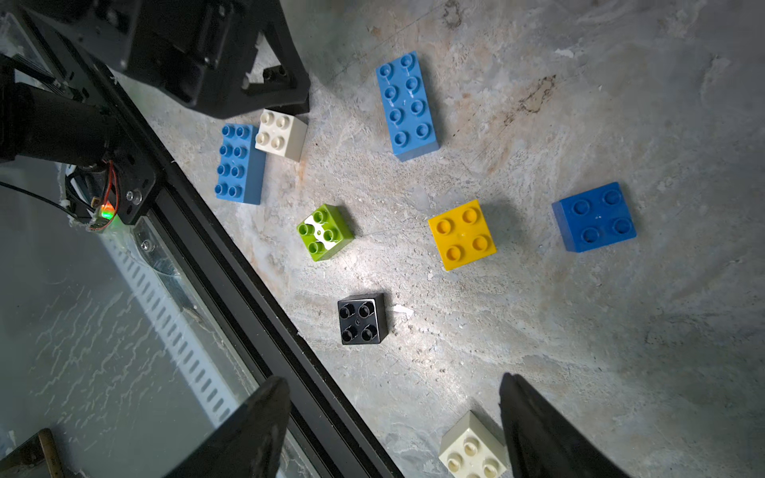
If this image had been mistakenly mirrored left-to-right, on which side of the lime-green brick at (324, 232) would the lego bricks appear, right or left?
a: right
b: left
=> b
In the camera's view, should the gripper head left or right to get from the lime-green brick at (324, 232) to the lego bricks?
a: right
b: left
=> a
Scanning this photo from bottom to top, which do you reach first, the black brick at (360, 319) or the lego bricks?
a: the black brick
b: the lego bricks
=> a
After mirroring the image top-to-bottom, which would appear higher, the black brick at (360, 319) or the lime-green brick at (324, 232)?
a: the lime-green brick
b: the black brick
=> b
